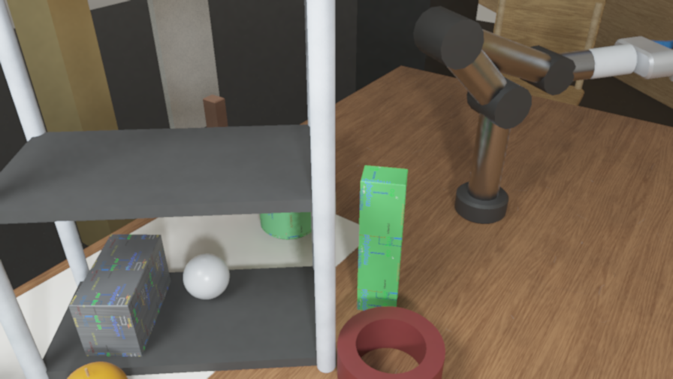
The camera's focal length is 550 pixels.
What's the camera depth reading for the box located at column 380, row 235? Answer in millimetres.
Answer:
Around 632 millimeters.
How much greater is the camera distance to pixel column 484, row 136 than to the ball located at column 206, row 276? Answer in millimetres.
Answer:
Around 136 millimeters.
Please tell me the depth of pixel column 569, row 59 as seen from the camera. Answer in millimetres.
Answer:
Around 862 millimeters.
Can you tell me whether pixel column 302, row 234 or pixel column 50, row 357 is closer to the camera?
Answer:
Pixel column 50, row 357.
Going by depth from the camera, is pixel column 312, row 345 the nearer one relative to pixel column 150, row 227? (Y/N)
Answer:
Y.
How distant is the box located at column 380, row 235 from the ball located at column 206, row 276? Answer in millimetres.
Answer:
Around 217 millimeters.
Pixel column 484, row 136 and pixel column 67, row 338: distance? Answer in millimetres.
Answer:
Around 606 millimeters.
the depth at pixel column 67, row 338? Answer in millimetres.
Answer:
Around 641 millimeters.
